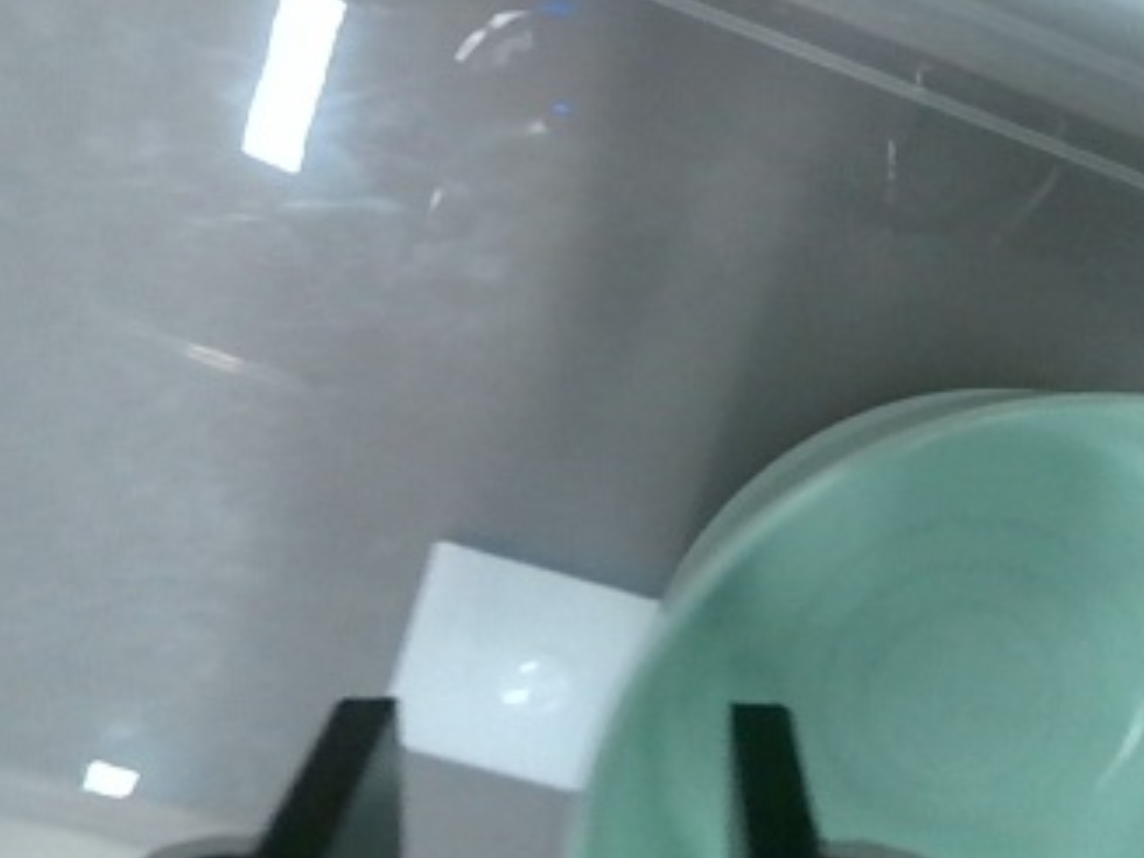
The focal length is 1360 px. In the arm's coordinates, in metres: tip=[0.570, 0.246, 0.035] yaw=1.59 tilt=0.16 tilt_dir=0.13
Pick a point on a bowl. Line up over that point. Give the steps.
Bowl: at (1093, 709)
Where the gripper would land: (574, 598)
Offset right in the picture: about 0.084 m
Offset up in the picture: about -0.025 m
Picture right, in the arm's axes = (cos(yaw), sin(yaw)) = (cos(1.59), sin(1.59)) = (-0.019, 1.000)
Picture up, in the arm's axes = (-sin(yaw), cos(yaw)) = (-1.000, -0.019)
Move = offset right * picture right + offset up * picture up = 0.084 * (-0.019, 1.000) + (-0.025) * (-1.000, -0.019) = (0.023, 0.084) m
Goal = tip + move = (0.570, 0.246) + (0.023, 0.084) = (0.593, 0.330) m
Distance to move = sqrt(0.023^2 + 0.084^2) = 0.087 m
Lined up to begin with (within 0.02 m)? 0.087 >= 0.02, so no
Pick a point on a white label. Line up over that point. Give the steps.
White label: at (516, 670)
Where the gripper would land: (574, 598)
Offset right in the picture: about -0.009 m
Offset up in the picture: about -0.012 m
Picture right, in the arm's axes = (cos(yaw), sin(yaw)) = (cos(1.59), sin(1.59)) = (-0.019, 1.000)
Picture up, in the arm's axes = (-sin(yaw), cos(yaw)) = (-1.000, -0.019)
Move = offset right * picture right + offset up * picture up = -0.009 * (-0.019, 1.000) + (-0.012) * (-1.000, -0.019) = (0.012, -0.009) m
Goal = tip + move = (0.570, 0.246) + (0.012, -0.009) = (0.582, 0.237) m
Distance to move = sqrt(0.012^2 + (-0.009)^2) = 0.015 m
Lined up to begin with (within 0.02 m)? 0.015 < 0.02, so yes
